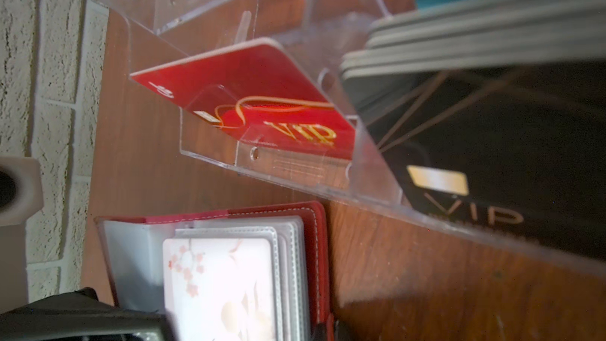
(1) To drag the red VIP card at pixel column 241, row 85 across to the blossom-printed white card at pixel column 216, row 271, does it go up or down in the image?
Solution: down
(2) gripper too close to the blossom-printed white card at pixel column 216, row 271. which way should it move sideways, left or right?
Solution: right
(3) What horizontal direction in the frame should the red VIP card at pixel column 241, row 85 be shifted so that it lines up with the gripper?
Solution: right
